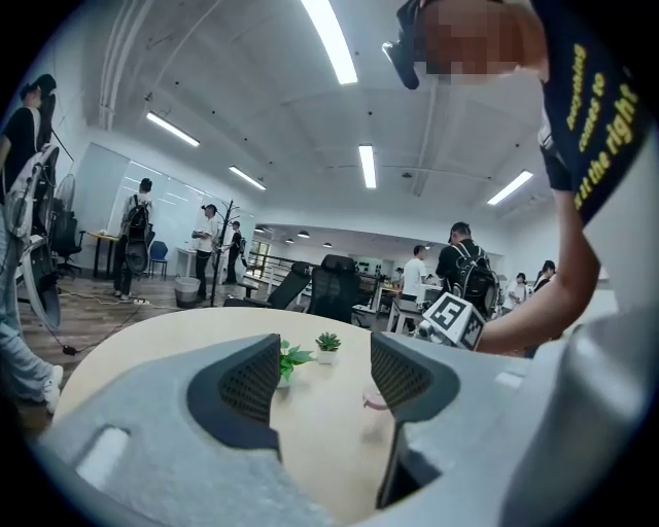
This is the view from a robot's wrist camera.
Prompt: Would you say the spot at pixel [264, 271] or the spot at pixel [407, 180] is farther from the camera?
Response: the spot at pixel [264, 271]

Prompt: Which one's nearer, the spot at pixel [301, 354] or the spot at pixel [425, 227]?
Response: the spot at pixel [301, 354]

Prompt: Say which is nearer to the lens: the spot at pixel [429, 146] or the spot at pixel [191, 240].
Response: the spot at pixel [429, 146]

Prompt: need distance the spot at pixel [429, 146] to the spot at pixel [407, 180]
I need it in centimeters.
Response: 126 cm

